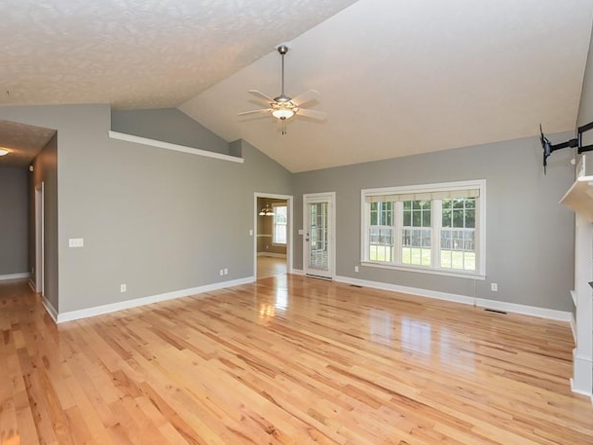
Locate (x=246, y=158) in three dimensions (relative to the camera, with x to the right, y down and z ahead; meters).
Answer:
(-1.13, -1.46, 6.64)

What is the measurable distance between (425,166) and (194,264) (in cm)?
476

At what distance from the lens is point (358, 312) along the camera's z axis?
15.0ft

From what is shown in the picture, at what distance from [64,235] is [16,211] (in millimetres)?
4380

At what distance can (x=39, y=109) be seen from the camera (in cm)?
383

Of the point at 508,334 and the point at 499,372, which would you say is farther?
the point at 508,334

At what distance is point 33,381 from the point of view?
8.35ft

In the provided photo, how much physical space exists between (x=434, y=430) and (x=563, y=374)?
66.6 inches

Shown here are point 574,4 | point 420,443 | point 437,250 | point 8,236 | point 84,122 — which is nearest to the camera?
point 420,443

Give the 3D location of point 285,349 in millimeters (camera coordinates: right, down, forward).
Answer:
(-121, 1407, 3235)

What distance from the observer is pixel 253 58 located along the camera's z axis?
3756 millimetres

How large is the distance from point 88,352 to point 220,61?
12.0 ft

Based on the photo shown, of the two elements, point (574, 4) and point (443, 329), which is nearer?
point (574, 4)

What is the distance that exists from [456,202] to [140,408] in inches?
211

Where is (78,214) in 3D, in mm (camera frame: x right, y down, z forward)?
(-3179, -113, 4210)

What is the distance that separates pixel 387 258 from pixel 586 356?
3781 millimetres

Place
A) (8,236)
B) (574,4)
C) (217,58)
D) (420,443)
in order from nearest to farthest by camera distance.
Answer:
(420,443) → (574,4) → (217,58) → (8,236)

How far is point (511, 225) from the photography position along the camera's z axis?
15.2ft

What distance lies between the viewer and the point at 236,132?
6368mm

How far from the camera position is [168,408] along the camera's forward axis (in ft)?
7.17

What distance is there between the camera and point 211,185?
233 inches

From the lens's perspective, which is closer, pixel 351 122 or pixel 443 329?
pixel 443 329

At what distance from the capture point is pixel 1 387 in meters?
2.45
